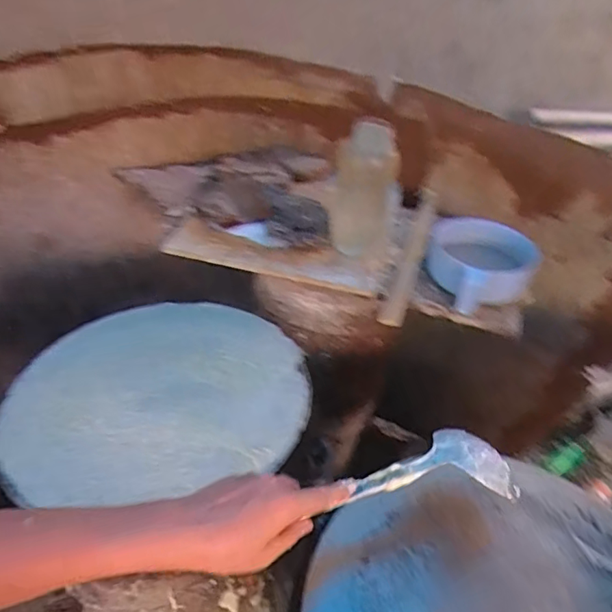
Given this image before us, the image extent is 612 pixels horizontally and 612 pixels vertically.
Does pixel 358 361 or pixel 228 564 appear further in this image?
pixel 358 361

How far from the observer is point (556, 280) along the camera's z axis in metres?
1.007

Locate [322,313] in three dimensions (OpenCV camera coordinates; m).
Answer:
(0.026, 0.013, 0.828)

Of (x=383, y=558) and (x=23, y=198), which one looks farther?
(x=23, y=198)

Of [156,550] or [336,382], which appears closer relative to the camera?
[156,550]

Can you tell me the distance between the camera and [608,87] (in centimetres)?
150.9

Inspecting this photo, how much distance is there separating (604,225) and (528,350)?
301mm

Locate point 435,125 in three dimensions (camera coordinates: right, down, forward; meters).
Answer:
(0.234, -0.328, 0.923)

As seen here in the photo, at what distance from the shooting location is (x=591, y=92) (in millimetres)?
1509

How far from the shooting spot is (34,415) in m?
0.614

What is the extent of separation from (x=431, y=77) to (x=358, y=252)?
819mm

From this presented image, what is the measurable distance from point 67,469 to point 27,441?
0.066 metres

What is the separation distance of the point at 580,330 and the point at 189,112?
90.1 cm

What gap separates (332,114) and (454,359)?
1.962 feet

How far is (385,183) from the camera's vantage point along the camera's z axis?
2.399 ft

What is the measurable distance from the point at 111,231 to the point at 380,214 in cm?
60.8

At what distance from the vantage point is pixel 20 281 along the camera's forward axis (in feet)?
3.531

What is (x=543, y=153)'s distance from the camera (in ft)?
3.024

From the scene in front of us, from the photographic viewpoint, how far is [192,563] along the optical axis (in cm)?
35.9

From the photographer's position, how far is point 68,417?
2.018 ft

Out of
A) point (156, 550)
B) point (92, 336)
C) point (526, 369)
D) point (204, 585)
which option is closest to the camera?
point (156, 550)

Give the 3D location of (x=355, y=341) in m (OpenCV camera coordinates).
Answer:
(0.086, 0.062, 0.876)

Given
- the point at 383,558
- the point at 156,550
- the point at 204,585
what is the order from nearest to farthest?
the point at 156,550 → the point at 383,558 → the point at 204,585
